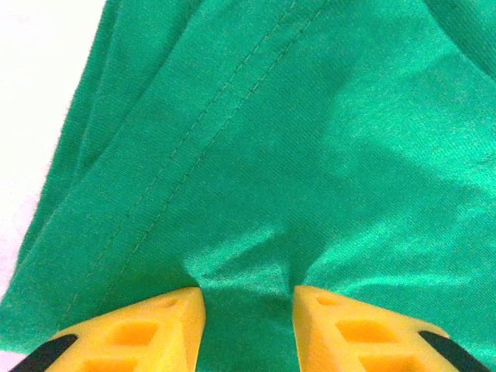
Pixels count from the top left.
How far in the gripper's pointing direction does the green cloth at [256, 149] lie beyond the fingertips, in cm? Roughly is fine.
Along the tool axis, the green cloth sits beyond the tool tip by 1 cm.
Estimate the sideways and vertical offset of the green cloth from the gripper's line of sight. Report lengths in cm. Roughly is fine.
The end effector points straight at the green cloth after shifting 0 cm to the right and 5 cm up.
